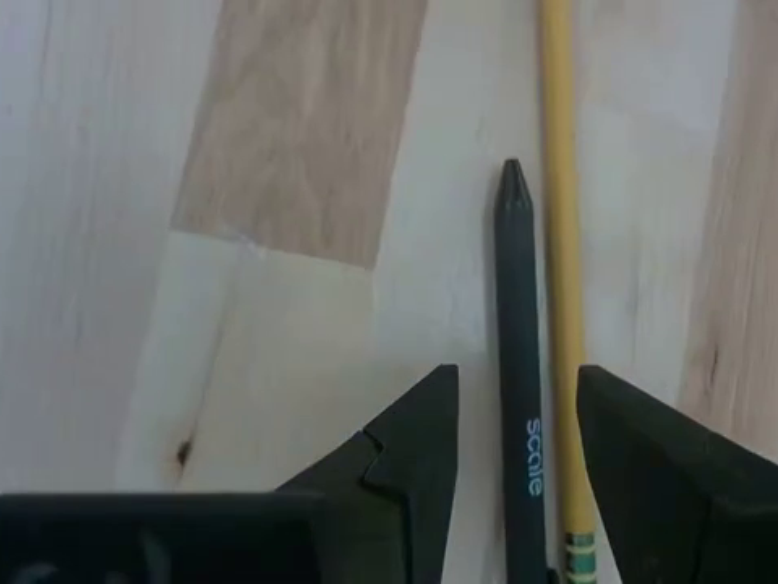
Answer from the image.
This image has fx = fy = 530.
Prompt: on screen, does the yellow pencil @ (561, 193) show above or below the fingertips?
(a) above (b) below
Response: a

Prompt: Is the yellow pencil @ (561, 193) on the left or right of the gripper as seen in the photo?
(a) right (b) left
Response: a

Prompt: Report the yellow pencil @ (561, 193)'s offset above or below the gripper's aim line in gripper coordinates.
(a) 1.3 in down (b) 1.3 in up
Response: b

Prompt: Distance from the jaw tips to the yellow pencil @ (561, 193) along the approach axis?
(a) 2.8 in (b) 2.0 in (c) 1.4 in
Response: c

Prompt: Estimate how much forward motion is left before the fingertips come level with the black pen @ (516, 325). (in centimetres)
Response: 1.8 cm

